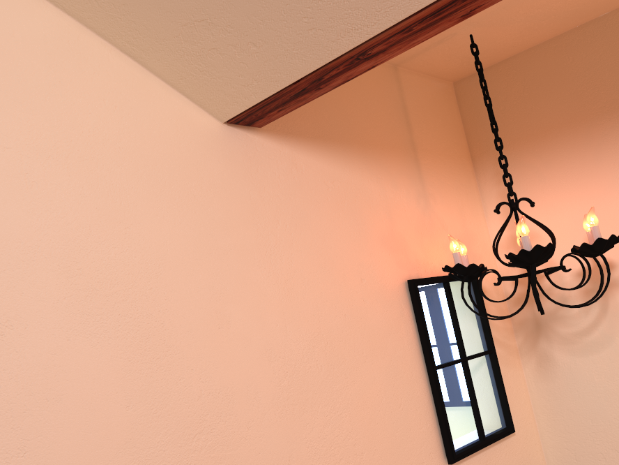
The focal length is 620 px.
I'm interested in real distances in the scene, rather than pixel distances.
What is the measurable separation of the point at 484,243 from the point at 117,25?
171 cm

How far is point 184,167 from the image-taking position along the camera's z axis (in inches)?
65.0

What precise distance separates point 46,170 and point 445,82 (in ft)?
6.22

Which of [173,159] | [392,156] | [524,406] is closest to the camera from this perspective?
[173,159]

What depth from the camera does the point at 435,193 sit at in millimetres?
2455

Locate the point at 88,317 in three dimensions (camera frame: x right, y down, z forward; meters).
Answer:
(-0.49, 0.19, 1.37)

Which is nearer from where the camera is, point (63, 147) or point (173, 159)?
point (63, 147)

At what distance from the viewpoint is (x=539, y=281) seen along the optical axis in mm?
2508

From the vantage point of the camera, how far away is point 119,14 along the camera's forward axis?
4.96 ft

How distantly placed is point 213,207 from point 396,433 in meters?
0.94

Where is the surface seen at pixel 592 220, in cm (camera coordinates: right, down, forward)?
(89, -4, 192)

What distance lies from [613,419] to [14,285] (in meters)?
2.14

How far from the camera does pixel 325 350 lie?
1.83 meters

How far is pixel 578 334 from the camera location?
2.40 meters

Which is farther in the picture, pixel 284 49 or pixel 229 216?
pixel 229 216

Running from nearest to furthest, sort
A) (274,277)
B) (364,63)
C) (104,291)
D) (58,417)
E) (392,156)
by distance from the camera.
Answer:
(58,417)
(104,291)
(364,63)
(274,277)
(392,156)

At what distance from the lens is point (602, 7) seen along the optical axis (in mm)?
2278

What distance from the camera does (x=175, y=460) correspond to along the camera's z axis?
4.69ft

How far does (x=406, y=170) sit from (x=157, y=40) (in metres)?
1.12

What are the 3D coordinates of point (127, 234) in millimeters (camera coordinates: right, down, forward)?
(-434, 4, 1484)

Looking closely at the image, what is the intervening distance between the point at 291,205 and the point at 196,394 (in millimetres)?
646

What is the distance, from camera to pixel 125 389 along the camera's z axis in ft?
4.55

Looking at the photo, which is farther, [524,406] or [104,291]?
[524,406]
